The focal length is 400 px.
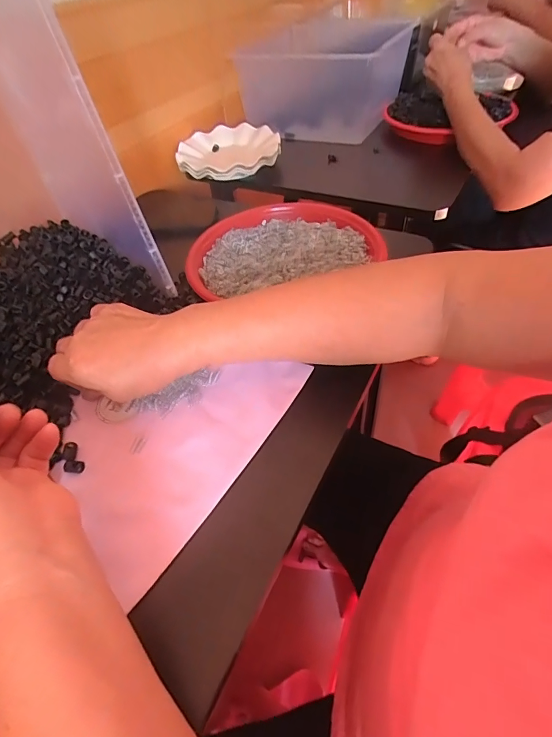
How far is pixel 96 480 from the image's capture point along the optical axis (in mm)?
329

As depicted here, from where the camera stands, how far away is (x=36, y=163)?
0.440 meters

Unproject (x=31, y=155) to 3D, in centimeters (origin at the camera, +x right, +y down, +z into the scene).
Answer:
(-26.4, -22.9, 43.3)

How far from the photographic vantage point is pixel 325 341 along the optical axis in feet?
1.067

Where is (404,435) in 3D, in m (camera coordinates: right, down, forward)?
(0.393, 0.206, 1.231)

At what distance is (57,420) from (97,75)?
51.1cm

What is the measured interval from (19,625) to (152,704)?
0.077 metres

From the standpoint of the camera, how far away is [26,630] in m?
0.190

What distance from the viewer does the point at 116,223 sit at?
19.73 inches

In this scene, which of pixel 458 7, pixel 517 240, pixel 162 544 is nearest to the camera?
pixel 162 544

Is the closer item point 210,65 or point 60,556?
point 60,556

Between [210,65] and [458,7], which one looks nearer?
[210,65]

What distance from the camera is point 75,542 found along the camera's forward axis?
0.744ft

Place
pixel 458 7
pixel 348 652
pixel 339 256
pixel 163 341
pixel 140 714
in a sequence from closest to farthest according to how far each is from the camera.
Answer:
pixel 140 714
pixel 163 341
pixel 348 652
pixel 339 256
pixel 458 7

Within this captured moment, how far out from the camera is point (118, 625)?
214 mm

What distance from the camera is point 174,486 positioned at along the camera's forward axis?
31.6 cm

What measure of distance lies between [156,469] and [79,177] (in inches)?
13.79

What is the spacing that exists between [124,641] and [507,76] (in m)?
1.126

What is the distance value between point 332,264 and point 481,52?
629 millimetres

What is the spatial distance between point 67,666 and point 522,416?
66.2cm

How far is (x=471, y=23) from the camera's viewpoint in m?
0.740

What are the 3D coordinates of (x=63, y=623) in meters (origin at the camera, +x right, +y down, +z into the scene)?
(-0.104, 0.125, 0.196)

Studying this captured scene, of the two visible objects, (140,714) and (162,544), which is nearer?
(140,714)
